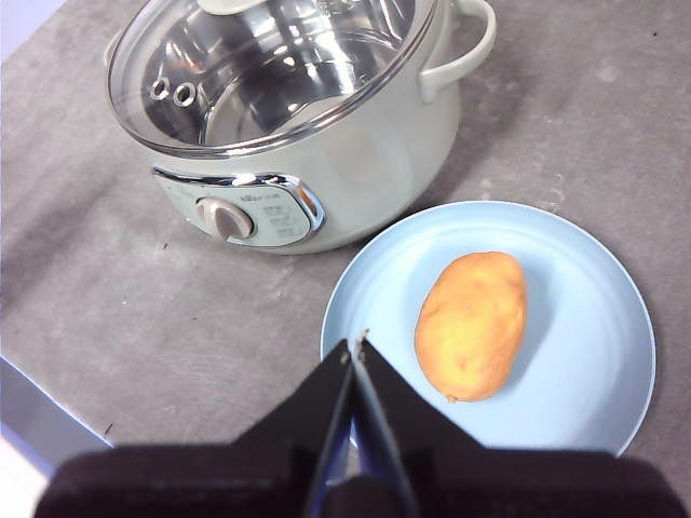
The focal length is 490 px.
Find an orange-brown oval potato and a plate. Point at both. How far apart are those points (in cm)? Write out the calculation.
Orange-brown oval potato: at (471, 323), depth ~ 27.5 cm
Plate: at (577, 391), depth ~ 29.6 cm
Difference in the image plane ~ 8.1 cm
Depth difference = 29.6 - 27.5 = 2.1 cm
Distance = sqrt(difference in the image plane**2 + depth difference**2) = sqrt(8.1**2 + 2.1**2) = 8.4 cm
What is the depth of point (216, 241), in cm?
43.5
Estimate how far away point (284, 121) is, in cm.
46.1
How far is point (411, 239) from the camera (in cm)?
36.4
